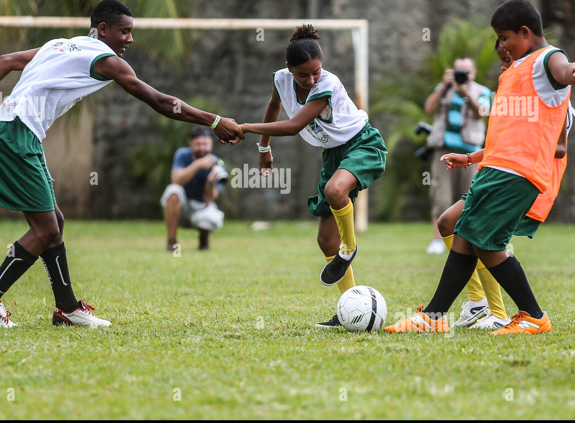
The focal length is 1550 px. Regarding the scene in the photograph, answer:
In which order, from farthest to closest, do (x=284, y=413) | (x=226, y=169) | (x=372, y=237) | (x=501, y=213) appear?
(x=226, y=169) → (x=372, y=237) → (x=501, y=213) → (x=284, y=413)

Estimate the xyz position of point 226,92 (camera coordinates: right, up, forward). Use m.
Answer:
(-1.10, 2.15, 27.98)

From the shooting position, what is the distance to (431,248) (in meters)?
17.1

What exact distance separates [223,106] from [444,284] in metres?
20.2

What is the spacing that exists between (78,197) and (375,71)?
579cm

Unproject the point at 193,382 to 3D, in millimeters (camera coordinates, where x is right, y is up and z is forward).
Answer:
(-347, -630, 5697)

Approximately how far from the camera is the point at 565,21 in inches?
1095

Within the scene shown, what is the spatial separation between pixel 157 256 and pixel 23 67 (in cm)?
756

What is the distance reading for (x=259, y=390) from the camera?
5.48 metres

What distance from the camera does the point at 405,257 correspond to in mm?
16010

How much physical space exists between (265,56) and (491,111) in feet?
66.2

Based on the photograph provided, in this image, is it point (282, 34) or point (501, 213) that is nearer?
point (501, 213)

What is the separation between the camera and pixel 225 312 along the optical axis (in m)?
9.21

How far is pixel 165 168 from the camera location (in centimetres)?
2622

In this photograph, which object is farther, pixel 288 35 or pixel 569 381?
pixel 288 35

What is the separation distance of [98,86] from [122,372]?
276cm

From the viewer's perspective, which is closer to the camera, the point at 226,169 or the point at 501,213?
the point at 501,213

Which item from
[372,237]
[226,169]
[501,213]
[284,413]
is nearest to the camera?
[284,413]

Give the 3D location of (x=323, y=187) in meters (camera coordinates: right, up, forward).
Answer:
(0.21, 0.14, 8.91)

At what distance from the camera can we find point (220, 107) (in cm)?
2773

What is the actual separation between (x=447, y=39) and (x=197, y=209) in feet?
31.1

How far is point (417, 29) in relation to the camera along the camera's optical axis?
28.0 meters

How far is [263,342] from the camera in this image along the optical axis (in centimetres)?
725
